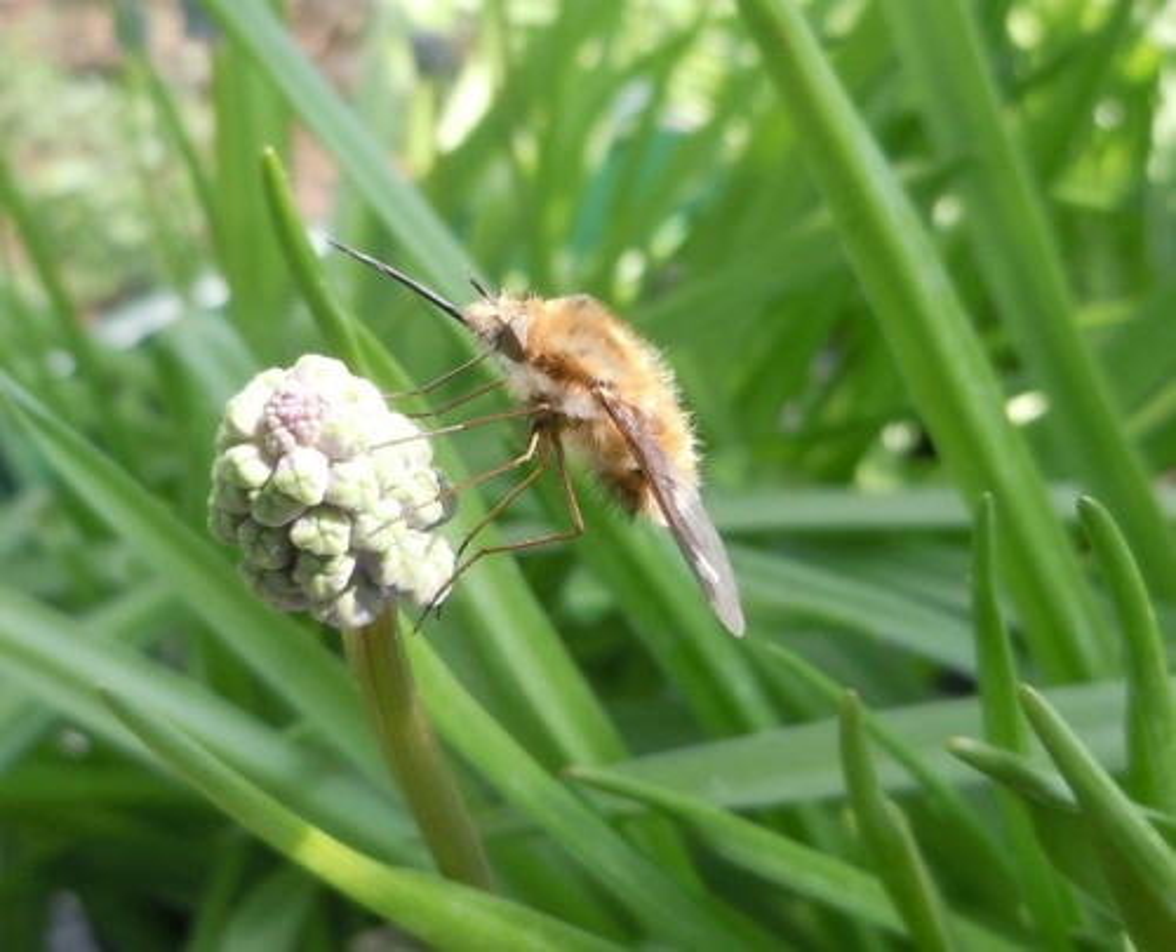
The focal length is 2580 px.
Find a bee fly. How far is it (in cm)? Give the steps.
Position in the image: (596, 414)
Edge pixels: (332, 240), (742, 631)
Size in the image = sqrt((742 - 332)^2 + (631 - 240)^2) = 567 px
Physical size: about 2.1 cm
Distance = focal length * physical size / size in the image = 2580 * 2.1 / 567 = 9.6 cm
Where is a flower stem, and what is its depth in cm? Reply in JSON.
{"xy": [415, 751], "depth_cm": 9.0}
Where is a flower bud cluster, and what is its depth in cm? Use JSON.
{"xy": [328, 494], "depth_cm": 7.9}
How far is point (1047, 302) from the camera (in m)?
0.118
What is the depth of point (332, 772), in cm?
11.1
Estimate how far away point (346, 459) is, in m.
0.080
